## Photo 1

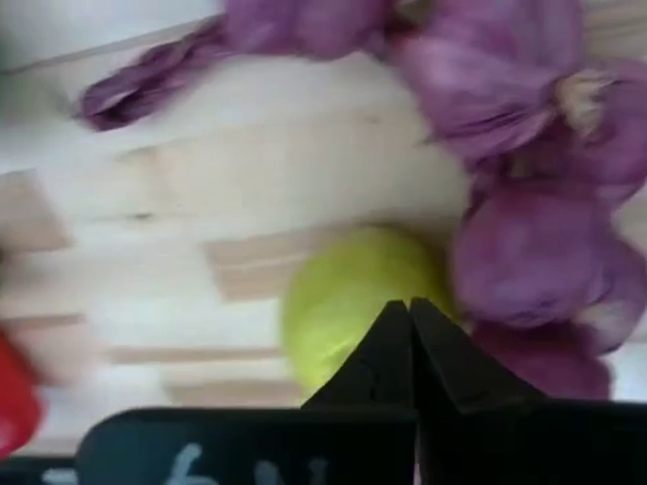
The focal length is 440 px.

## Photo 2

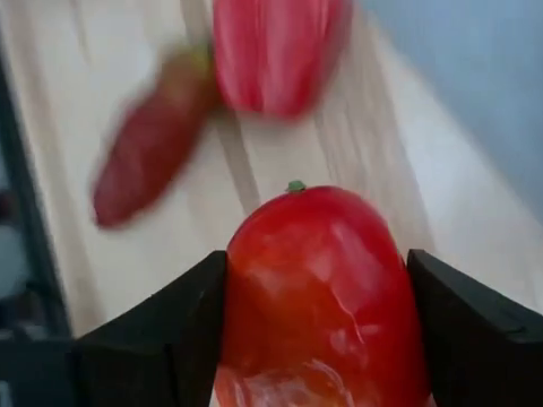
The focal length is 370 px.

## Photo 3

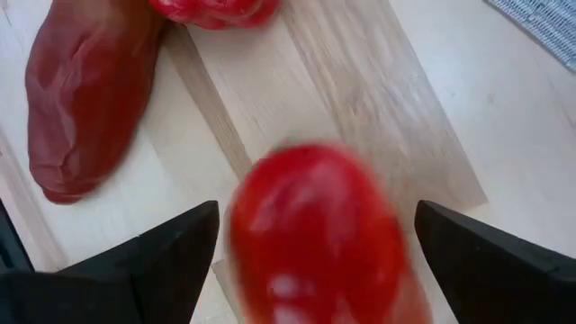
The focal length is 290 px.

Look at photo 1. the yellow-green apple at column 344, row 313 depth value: 15.9 centimeters
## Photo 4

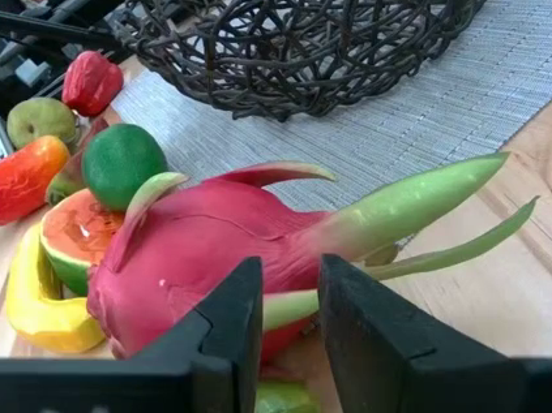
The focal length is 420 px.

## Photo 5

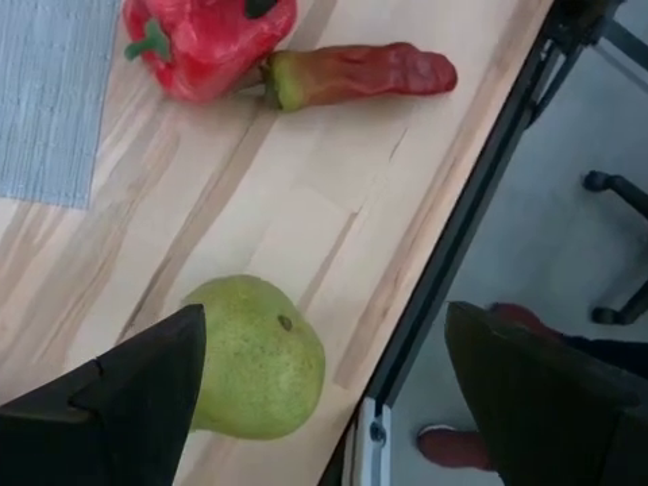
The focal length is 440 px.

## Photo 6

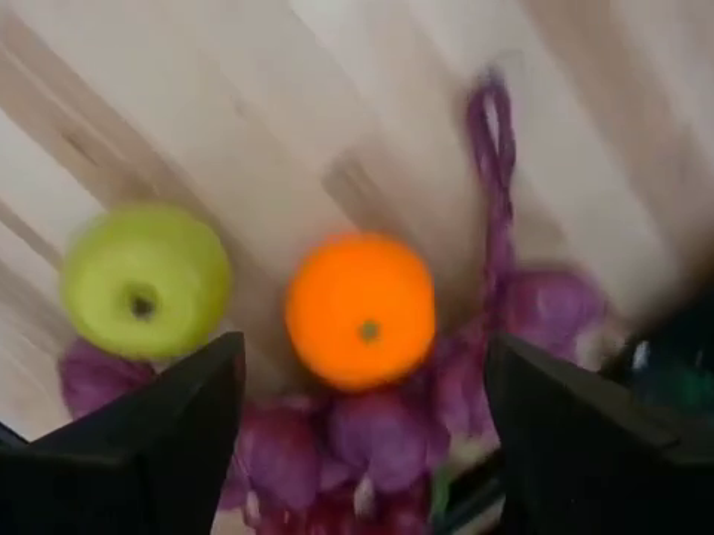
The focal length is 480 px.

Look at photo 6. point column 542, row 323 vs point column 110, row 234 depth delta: 4.5 centimeters
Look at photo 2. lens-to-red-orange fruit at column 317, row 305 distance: 7.7 centimeters
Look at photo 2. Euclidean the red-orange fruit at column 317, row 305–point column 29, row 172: 23.1 centimeters
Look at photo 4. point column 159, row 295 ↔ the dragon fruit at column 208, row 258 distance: 2.3 centimeters
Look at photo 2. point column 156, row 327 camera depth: 6.3 centimeters
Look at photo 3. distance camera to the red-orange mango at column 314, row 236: 10.3 centimeters
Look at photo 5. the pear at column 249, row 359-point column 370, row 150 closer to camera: the pear at column 249, row 359
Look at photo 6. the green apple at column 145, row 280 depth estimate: 18.4 centimeters
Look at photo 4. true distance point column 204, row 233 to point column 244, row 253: 1.9 centimeters
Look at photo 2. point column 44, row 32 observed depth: 23.9 centimeters
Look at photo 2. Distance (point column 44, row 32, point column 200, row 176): 14.5 centimeters
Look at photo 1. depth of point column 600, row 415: 3.3 centimeters
